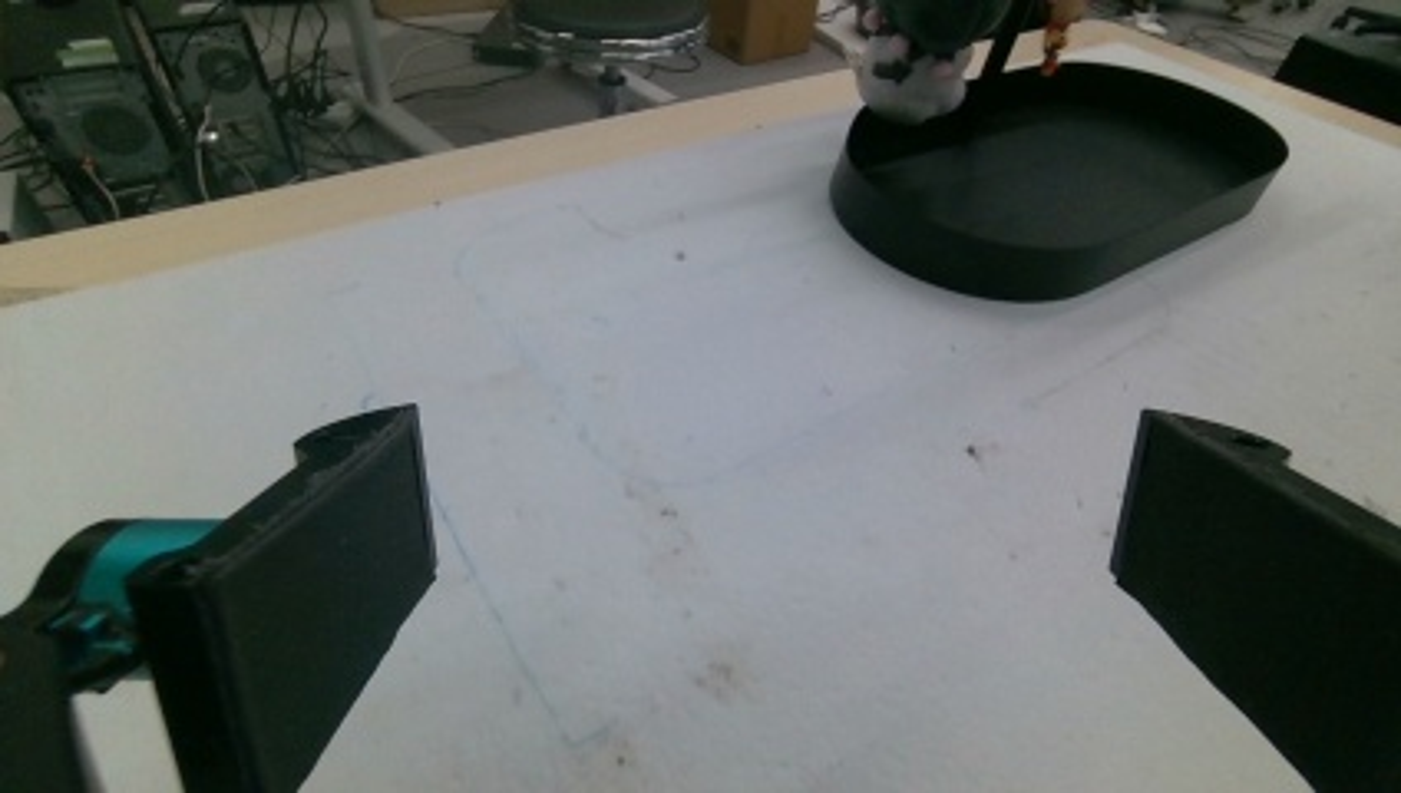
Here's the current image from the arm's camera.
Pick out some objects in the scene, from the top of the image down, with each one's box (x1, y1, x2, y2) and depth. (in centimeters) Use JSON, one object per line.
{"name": "computer tower", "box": [132, 0, 301, 202], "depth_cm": 134.5}
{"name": "computer tower", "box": [0, 0, 185, 221], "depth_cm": 100.8}
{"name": "computer tower", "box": [1275, 17, 1401, 126], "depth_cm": 164.3}
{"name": "black oval tray", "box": [829, 63, 1289, 301], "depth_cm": 41.9}

